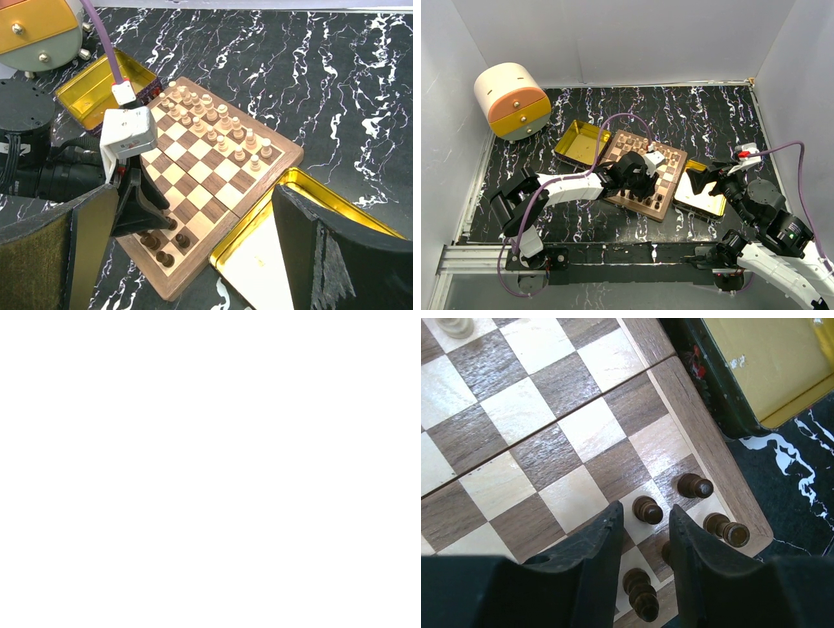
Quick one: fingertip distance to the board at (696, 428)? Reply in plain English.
The board at (696, 428) is 6.5 cm away.
